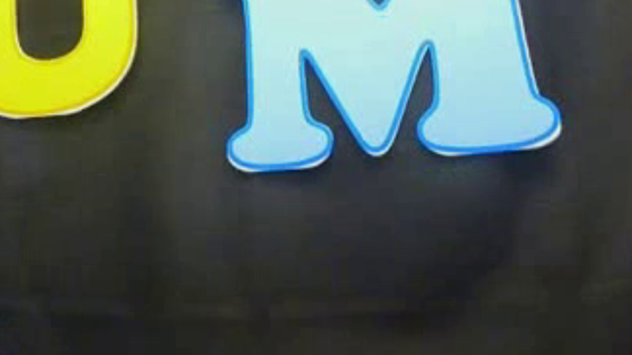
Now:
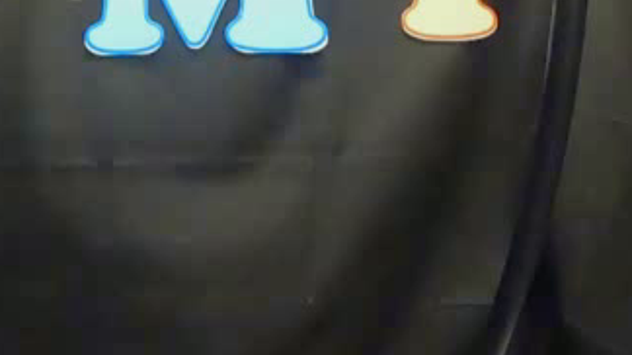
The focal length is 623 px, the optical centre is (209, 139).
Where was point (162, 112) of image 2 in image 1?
[339, 246]
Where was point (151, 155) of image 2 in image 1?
[327, 303]
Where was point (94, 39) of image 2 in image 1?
[241, 152]
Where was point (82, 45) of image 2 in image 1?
[226, 161]
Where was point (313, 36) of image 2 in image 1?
[540, 122]
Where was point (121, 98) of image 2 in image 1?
[283, 230]
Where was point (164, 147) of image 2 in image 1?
[346, 292]
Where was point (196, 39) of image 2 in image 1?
[377, 143]
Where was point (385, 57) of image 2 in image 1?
out of view
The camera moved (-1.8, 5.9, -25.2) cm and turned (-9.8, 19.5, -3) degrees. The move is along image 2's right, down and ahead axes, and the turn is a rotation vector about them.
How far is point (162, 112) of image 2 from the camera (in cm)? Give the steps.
In image 1: (339, 246)
Lens distortion: too large to triangulate
Depth ≈ 90.3 cm
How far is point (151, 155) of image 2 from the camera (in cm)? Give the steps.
In image 1: (327, 303)
Lens distortion: too large to triangulate
Depth ≈ 90.5 cm
